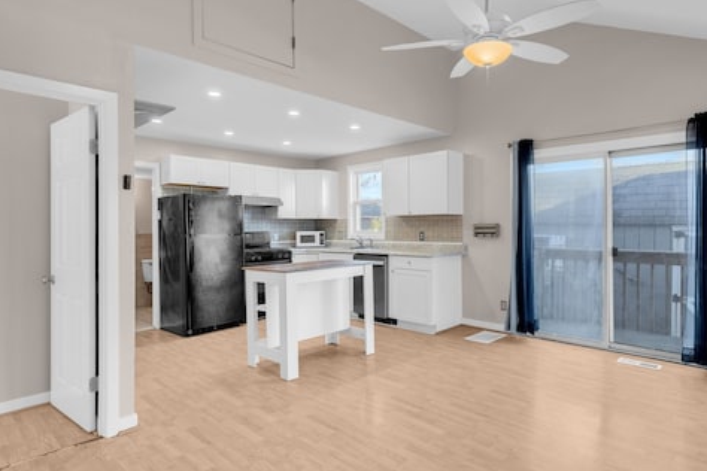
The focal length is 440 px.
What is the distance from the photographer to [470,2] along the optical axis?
7.06 feet

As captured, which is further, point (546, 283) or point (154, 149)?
point (154, 149)

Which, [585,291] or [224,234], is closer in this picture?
[585,291]

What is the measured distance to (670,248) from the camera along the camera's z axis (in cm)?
369

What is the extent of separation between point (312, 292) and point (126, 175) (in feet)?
6.36

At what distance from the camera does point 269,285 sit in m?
4.13

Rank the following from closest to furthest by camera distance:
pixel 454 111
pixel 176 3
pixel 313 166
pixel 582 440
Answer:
1. pixel 582 440
2. pixel 176 3
3. pixel 454 111
4. pixel 313 166

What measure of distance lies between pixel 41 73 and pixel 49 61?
84 millimetres

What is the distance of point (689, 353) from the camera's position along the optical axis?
3466mm

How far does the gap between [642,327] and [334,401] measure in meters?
3.03

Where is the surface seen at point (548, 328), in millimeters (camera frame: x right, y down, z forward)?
(2138, 1019, 4592)

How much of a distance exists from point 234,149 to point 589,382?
5.33m

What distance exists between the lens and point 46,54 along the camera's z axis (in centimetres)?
255

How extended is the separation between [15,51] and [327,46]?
88.4 inches

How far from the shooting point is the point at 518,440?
250cm

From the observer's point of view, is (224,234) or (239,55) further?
(224,234)

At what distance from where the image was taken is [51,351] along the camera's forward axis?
345 centimetres

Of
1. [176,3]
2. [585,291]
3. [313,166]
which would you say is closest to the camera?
[176,3]

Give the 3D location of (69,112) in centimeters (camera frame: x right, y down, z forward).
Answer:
(-209, -92, 348)

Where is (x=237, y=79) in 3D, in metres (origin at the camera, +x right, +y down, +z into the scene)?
(-0.88, -1.21, 3.46)

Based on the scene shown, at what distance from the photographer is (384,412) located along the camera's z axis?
298cm

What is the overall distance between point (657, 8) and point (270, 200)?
493 cm

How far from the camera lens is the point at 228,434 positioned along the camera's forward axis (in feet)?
9.15
